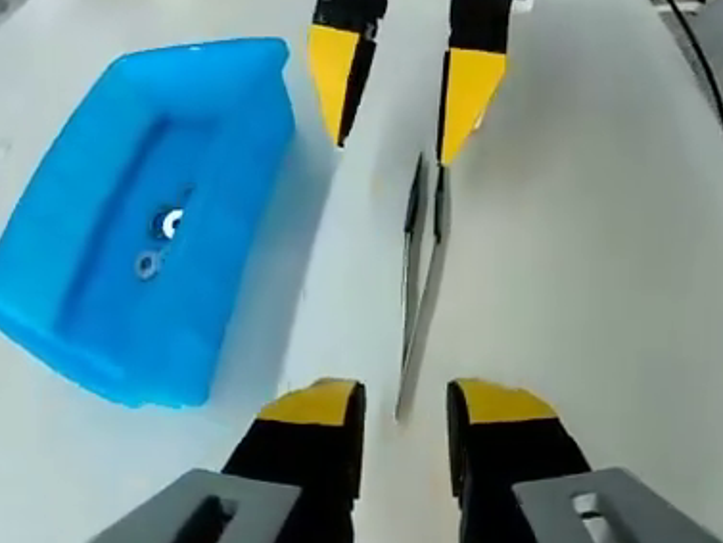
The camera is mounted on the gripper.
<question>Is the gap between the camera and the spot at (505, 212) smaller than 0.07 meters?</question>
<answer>No</answer>
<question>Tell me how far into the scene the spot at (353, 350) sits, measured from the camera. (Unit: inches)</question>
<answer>Looks like 6.1 inches.</answer>
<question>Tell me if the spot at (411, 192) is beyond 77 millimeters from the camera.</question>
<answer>Yes</answer>
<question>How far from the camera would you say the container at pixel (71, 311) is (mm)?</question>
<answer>174 millimeters from the camera.</answer>
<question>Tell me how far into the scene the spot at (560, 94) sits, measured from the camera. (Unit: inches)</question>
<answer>It's 7.7 inches away.</answer>
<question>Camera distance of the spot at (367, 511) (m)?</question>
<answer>Somewhere near 0.128 meters.</answer>
